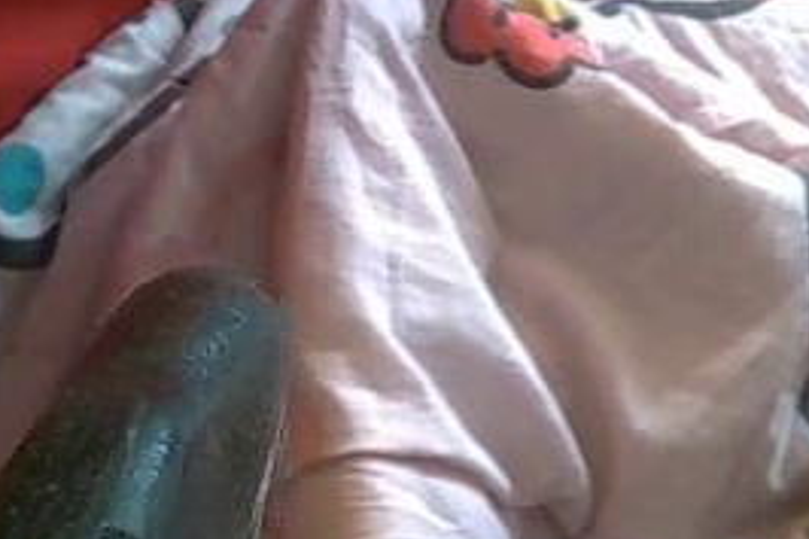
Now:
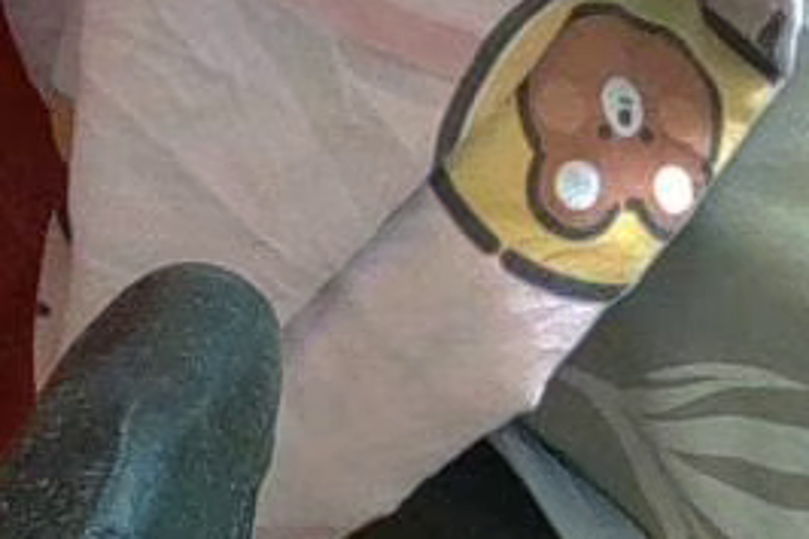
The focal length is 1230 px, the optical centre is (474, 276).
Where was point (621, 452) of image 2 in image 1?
out of view
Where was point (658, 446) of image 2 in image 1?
out of view
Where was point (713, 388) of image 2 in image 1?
out of view
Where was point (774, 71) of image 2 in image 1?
out of view
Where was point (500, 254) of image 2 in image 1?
out of view
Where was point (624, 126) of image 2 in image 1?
out of view
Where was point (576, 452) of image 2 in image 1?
out of view
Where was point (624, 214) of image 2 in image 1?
out of view
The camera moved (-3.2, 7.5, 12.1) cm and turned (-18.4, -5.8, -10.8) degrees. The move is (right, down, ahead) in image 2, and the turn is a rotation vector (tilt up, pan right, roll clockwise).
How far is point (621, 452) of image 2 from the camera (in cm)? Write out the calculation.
Match in image 1: out of view, so can't triangulate
Estimated depth ≈ 33.7 cm
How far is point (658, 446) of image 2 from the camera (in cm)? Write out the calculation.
Match in image 1: out of view, so can't triangulate
Estimated depth ≈ 31.8 cm
